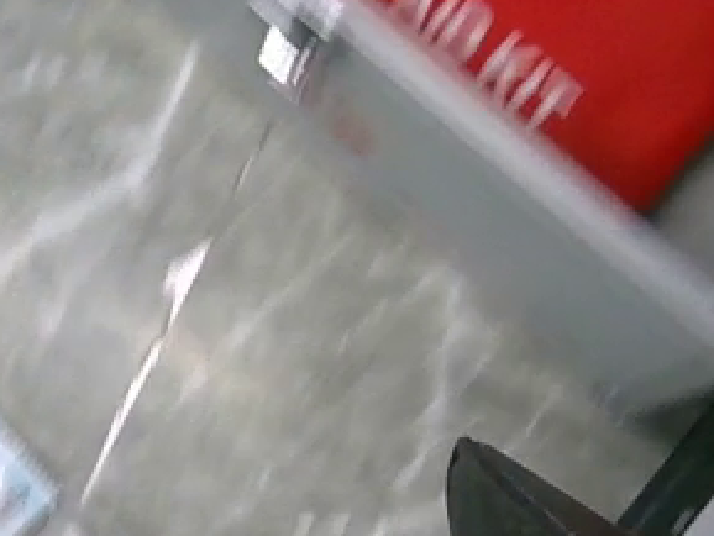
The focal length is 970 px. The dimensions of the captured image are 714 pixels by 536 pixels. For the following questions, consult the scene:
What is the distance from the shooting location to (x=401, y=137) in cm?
24.7

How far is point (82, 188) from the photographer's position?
0.33 meters

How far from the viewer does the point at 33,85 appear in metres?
0.34

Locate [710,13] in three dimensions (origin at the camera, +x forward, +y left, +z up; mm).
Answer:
(296, -99, 72)

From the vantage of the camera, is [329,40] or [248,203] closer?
[329,40]

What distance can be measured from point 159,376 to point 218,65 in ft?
0.36

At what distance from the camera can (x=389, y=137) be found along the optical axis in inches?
10.11

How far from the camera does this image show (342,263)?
322 millimetres

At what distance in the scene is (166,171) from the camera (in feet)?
1.09

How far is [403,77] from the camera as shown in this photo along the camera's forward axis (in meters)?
0.21

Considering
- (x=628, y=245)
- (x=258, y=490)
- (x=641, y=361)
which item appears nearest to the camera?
(x=628, y=245)

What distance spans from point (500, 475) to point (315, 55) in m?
0.14

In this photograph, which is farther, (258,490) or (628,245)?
(258,490)

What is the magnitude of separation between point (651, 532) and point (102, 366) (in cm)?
17.6

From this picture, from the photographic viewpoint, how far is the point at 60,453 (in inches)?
12.15

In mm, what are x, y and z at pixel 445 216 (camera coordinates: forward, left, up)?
(276, -24, 14)

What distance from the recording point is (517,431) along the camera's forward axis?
1.013ft

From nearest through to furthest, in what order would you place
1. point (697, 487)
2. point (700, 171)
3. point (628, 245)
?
1. point (628, 245)
2. point (697, 487)
3. point (700, 171)

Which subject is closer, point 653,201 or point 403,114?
point 403,114

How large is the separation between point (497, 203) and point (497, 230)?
0.80 inches

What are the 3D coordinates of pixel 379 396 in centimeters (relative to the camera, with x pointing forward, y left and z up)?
(31.2, -0.7, -4.1)

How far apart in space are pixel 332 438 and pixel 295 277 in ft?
0.18

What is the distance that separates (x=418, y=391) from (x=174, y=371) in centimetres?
8.0
